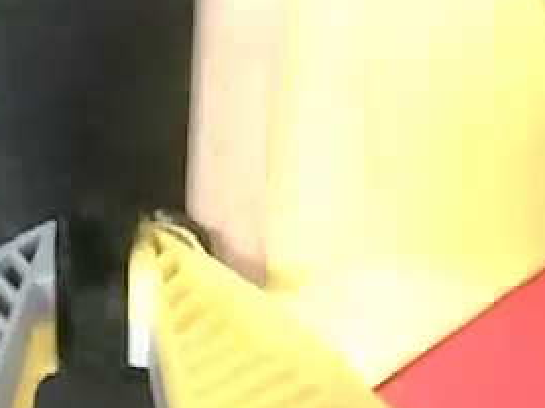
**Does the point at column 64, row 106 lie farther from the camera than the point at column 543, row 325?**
No

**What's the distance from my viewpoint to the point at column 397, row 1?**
Roughly 0.113 metres from the viewpoint.

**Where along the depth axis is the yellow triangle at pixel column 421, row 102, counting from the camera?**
Somewhere near 0.120 metres.

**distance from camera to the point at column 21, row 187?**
About 0.120 metres from the camera.

